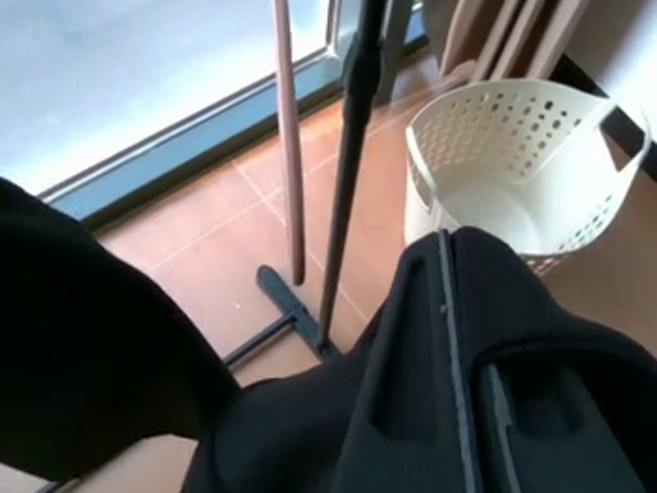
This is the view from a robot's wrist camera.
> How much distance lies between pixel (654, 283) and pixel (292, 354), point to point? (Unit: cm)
Around 83.5 cm
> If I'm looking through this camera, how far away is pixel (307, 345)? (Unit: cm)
Around 122.2 cm
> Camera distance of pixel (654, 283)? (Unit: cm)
Around 132.6 cm
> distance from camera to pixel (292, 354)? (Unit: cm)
Around 121.4 cm
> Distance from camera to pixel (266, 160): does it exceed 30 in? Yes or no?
Yes
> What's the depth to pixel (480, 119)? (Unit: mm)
Around 1268 mm
